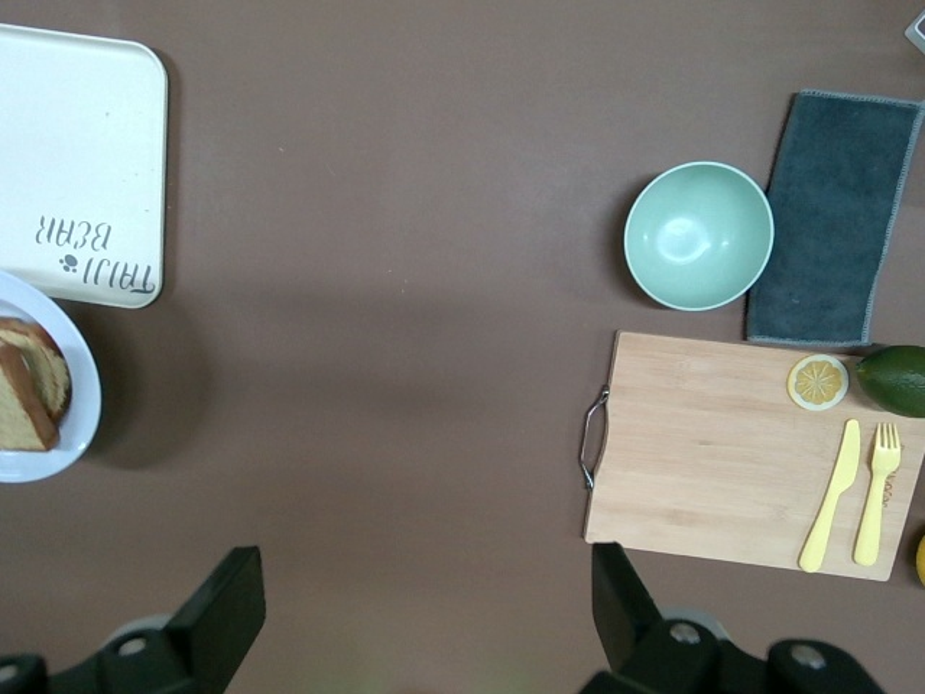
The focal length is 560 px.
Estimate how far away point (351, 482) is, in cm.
62.6
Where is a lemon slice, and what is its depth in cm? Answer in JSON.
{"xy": [817, 379], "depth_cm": 55.9}
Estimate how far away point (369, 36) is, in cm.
54.0
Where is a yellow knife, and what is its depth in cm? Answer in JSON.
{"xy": [846, 466], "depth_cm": 57.5}
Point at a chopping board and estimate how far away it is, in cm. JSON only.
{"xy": [714, 470], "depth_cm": 58.6}
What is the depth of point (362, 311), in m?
0.590
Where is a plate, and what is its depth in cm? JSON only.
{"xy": [81, 97], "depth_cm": 56.7}
